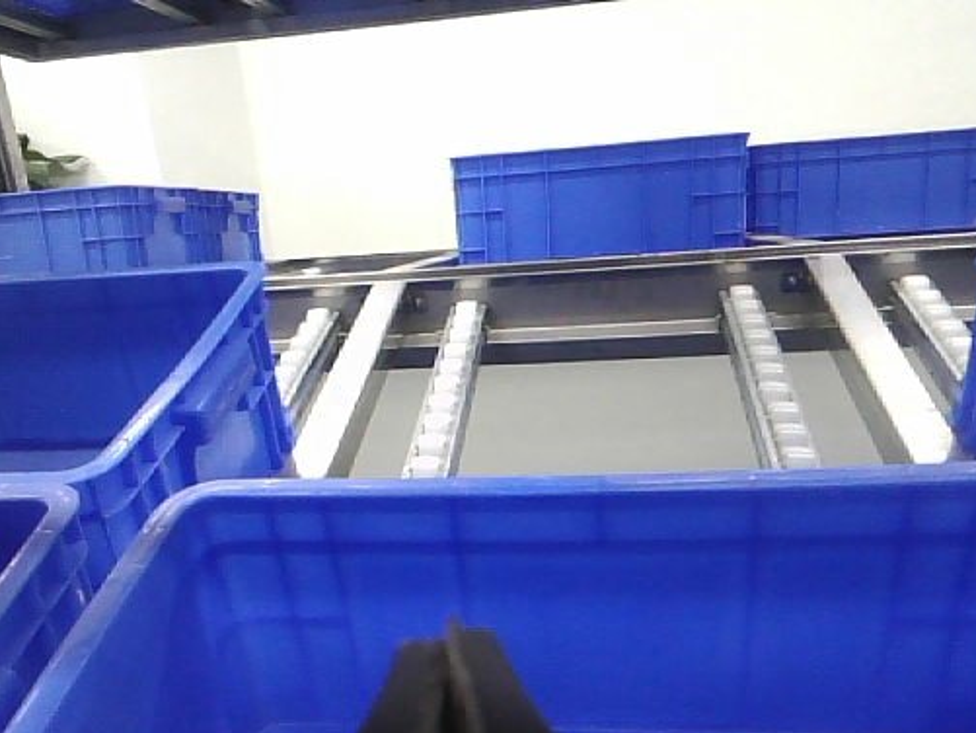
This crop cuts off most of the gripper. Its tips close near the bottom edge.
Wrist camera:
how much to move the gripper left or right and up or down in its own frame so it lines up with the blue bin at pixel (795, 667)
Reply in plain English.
The in-plane displacement from the gripper axis to the blue bin at pixel (795, 667) amounts to 179 millimetres right and 197 millimetres down.
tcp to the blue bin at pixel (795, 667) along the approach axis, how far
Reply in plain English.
Measured along the approach axis, the fingertips are short of the blue bin at pixel (795, 667) by 305 millimetres.
